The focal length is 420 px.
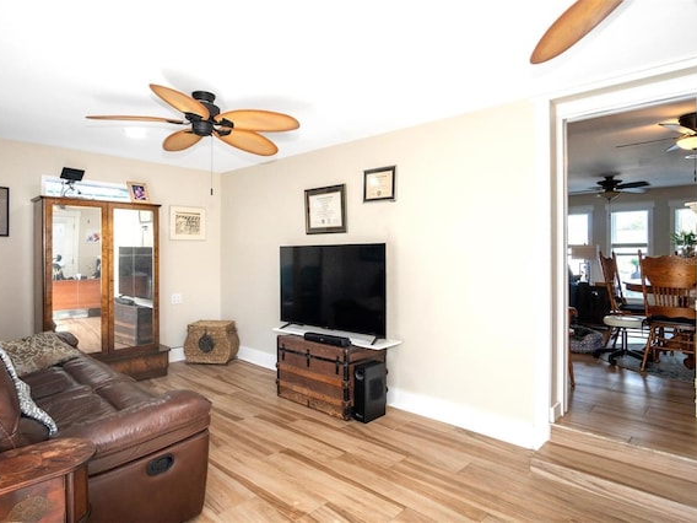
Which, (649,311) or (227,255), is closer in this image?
(649,311)

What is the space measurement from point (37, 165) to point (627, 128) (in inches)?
227

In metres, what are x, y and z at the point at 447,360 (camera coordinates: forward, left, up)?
(3.27, -0.77, -0.77)

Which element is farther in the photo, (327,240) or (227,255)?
(227,255)

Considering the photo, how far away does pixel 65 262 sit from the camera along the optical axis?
12.6 feet

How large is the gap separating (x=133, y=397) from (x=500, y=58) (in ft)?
9.22

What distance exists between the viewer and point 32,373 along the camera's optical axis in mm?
2787

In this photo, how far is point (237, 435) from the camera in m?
3.00

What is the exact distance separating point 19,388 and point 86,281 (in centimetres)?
267

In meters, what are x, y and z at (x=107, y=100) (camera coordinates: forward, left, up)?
(2.86, 1.69, 1.13)

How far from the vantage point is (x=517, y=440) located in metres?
2.89

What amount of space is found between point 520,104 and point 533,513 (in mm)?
2483

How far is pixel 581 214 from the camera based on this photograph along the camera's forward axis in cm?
865

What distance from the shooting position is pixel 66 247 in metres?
3.83

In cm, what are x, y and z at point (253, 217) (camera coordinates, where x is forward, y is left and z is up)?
(491, 113, 52)

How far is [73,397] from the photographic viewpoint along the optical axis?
2365 millimetres

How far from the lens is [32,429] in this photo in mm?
1557

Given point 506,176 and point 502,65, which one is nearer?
point 502,65

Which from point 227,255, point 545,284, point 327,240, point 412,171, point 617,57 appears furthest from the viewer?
point 227,255

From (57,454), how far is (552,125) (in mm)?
3177

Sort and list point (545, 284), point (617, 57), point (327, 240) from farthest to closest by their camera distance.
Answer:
point (327, 240), point (545, 284), point (617, 57)

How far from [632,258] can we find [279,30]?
27.8 ft

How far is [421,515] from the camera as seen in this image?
210 centimetres
